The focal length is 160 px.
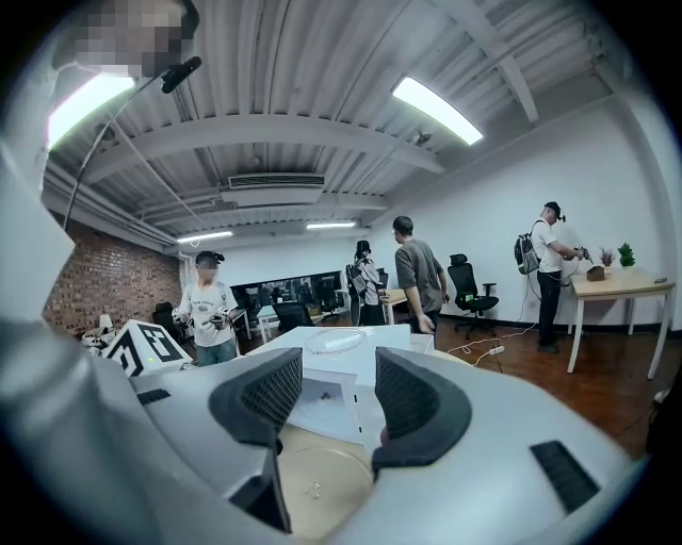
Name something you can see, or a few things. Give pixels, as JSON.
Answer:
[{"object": "clear glass turntable plate", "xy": [321, 469]}]

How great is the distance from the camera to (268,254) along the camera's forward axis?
14.255 ft

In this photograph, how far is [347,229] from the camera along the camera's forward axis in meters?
4.78

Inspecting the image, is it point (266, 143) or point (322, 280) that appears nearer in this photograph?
point (266, 143)

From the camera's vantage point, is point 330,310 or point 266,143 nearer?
point 266,143

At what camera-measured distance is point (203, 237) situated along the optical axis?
280.4 cm

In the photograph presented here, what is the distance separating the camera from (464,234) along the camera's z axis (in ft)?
7.46

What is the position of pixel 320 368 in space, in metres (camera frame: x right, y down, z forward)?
(-0.042, 0.213, 0.317)

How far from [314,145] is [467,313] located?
3611 millimetres

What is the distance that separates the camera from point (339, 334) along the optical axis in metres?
0.49

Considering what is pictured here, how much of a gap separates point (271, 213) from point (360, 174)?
2319mm

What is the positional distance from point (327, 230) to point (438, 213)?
2920mm

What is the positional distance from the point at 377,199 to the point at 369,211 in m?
0.76

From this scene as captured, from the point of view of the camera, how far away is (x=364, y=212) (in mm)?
4590

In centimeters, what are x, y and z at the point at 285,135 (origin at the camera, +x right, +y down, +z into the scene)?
(-56.8, -141.8, 134.8)

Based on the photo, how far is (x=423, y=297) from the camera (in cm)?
112.5

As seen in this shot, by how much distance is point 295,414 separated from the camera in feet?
1.28

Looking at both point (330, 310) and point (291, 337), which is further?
point (330, 310)
